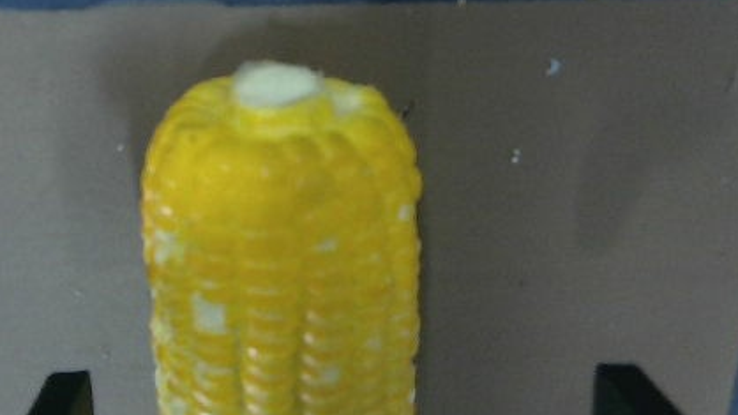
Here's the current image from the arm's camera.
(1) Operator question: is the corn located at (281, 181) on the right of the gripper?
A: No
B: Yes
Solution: A
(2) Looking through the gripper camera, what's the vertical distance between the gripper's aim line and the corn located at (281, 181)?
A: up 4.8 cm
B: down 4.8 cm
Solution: A
